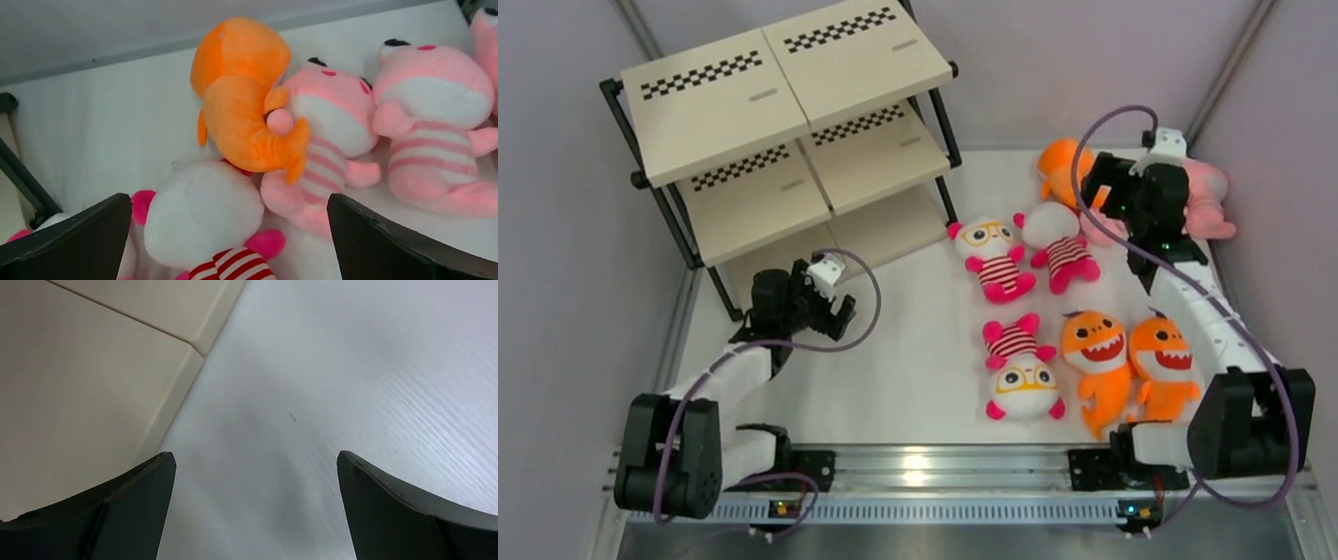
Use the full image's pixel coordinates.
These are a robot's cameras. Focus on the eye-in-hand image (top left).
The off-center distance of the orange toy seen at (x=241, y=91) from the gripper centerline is 0.9 cm right.
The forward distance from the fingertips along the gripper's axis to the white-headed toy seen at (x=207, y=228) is 6.6 cm.
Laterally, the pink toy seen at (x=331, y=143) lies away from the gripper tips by 9.6 cm right.
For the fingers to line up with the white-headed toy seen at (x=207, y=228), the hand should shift 2.3 cm left.
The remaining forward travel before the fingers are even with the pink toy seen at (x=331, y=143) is 13.6 cm.
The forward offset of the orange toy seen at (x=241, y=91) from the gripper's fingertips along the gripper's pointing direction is 18.0 cm.
